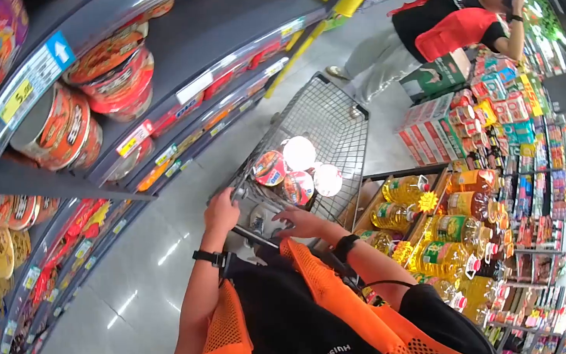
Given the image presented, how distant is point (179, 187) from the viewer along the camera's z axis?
127.2cm

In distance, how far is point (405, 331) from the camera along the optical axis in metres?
0.220

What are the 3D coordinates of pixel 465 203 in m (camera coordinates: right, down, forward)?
(0.836, 0.116, 0.846)

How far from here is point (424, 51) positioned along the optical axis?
1047 millimetres

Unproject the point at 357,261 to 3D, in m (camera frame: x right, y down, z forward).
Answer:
(0.167, 0.191, 0.495)

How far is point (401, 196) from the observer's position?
1.287m

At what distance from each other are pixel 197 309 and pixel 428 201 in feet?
3.640

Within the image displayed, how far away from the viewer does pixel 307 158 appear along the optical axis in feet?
3.371

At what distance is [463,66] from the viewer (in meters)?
1.576

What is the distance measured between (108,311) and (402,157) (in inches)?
98.67

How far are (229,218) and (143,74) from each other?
0.369 metres

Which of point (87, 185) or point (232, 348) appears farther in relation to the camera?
point (87, 185)

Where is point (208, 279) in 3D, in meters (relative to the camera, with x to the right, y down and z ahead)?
(-0.161, 0.219, 0.463)

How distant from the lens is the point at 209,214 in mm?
549

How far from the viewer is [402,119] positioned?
6.653 ft

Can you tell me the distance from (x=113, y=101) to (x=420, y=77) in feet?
8.132

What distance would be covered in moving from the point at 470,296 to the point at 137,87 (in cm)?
175.4

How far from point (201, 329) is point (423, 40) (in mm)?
1494

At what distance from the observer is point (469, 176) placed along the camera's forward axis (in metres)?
0.933
